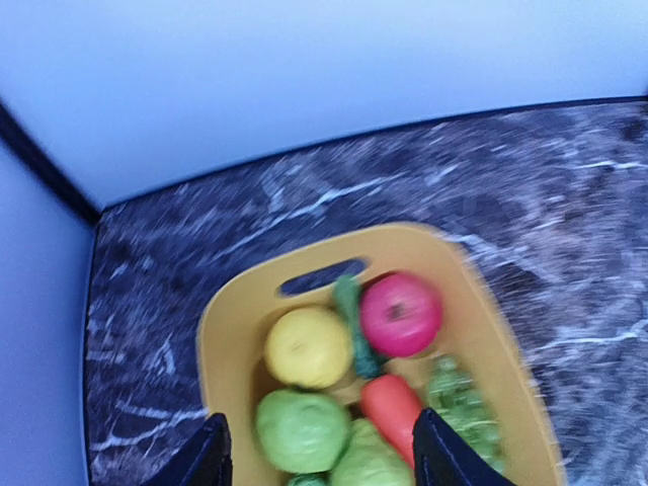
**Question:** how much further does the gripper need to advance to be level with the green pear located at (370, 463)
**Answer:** Around 7.5 cm to go.

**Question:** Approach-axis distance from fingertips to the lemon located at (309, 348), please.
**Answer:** About 15.0 cm along the axis.

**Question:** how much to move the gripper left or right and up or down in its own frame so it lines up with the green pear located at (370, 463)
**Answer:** Shift 3.8 cm to the right and 15.4 cm down.

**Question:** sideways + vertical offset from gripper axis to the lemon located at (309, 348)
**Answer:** Aligning the claw with the lemon located at (309, 348) in the gripper's own frame takes 0.8 cm to the left and 9.8 cm down.

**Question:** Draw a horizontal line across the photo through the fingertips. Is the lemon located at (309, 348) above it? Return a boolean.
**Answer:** True.

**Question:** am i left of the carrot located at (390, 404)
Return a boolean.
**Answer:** true

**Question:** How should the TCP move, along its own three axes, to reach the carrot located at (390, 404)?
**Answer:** Using the gripper's own axes, the move from the fingertips to the carrot located at (390, 404) is 5.9 cm to the right, 14.2 cm down and 12.5 cm forward.

